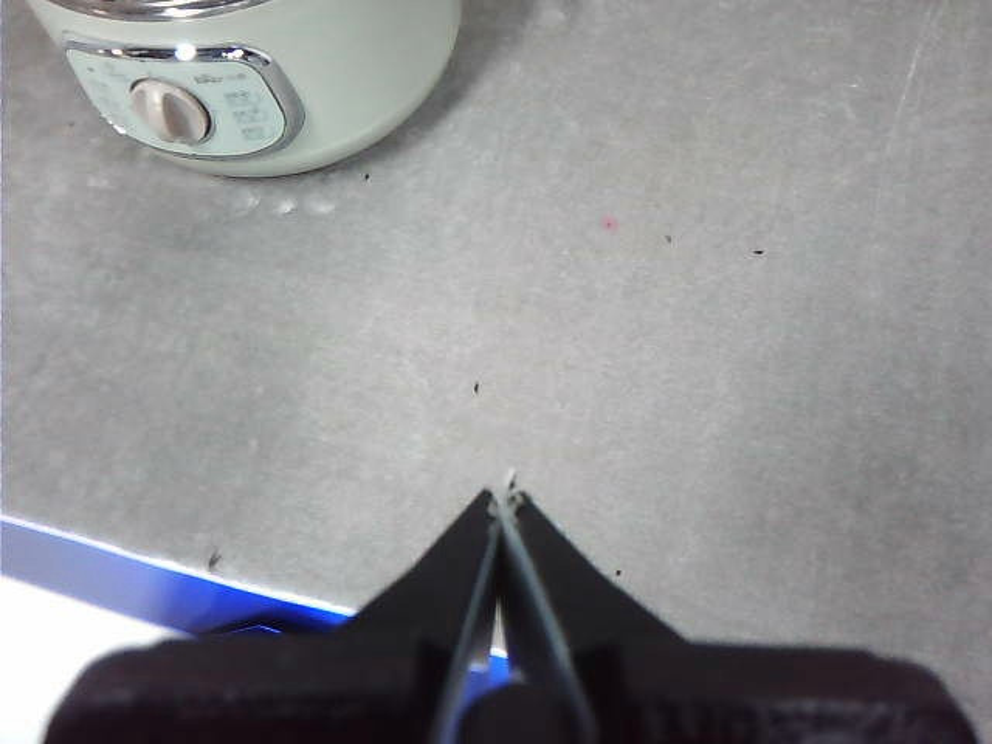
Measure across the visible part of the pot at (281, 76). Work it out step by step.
Real size ≈ 19.2 cm
Edge pixels: (82, 89), (433, 89)
Size in the image = 433 - 82 = 351 px
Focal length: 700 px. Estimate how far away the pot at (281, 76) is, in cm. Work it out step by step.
Depth = focal length · real size / size in the image = 700 · 19.2 / 351 = 38.3 cm
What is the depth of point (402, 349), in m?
0.400
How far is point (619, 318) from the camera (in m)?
0.401
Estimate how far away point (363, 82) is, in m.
0.387
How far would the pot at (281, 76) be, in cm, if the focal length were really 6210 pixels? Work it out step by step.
Depth = focal length · real size / size in the image = 6210 · 19.2 / 351 = 339.7 cm
